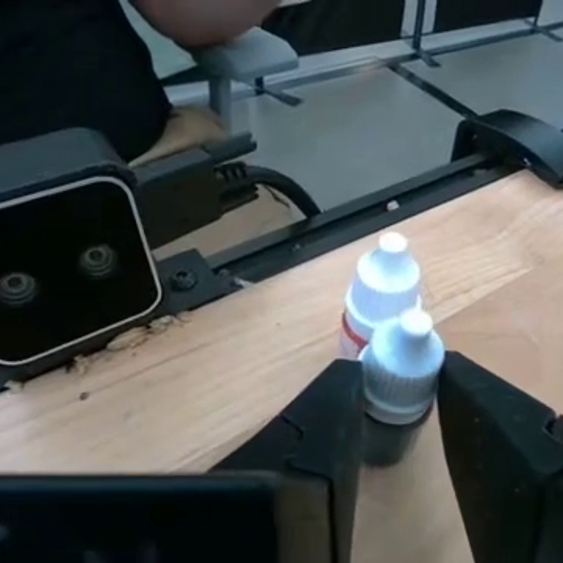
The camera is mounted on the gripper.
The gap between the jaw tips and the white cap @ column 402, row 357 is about 13 mm.
